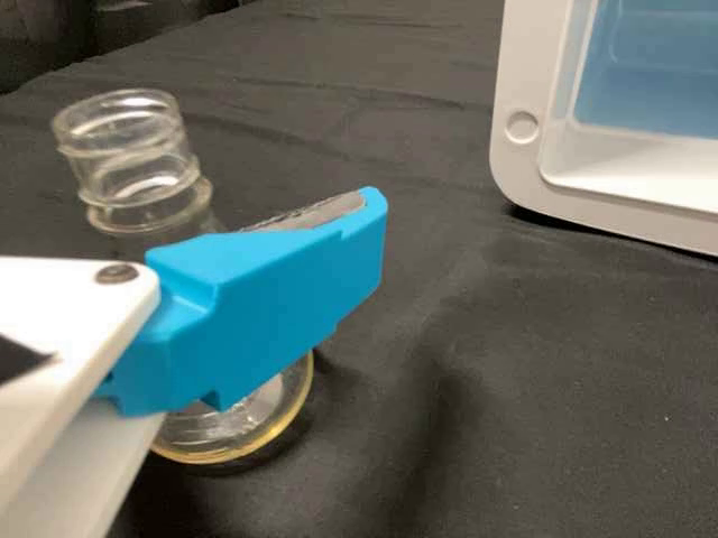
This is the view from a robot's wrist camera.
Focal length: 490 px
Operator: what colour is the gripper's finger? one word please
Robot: blue
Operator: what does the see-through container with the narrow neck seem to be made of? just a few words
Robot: clear glass, by the look of it
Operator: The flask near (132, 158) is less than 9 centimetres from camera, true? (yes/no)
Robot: No
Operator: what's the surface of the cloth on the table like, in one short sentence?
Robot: it's plain and dark with some soft wrinkles.
